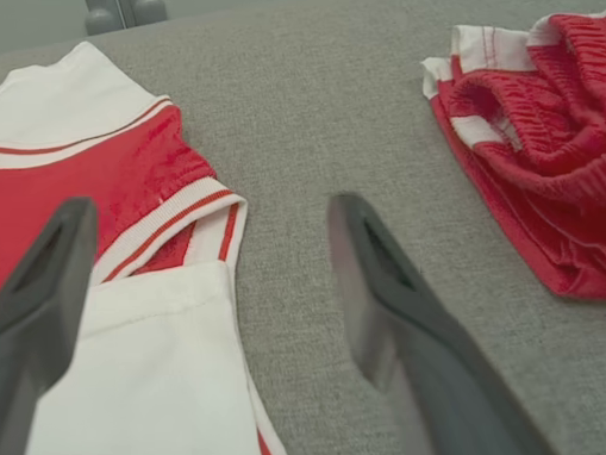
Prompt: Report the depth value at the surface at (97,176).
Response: 25.8 cm

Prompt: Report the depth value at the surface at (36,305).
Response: 7.8 cm

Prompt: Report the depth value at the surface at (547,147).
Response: 24.5 cm

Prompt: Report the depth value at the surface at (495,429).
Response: 7.2 cm

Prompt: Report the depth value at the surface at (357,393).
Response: 20.5 cm

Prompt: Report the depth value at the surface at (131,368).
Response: 20.3 cm

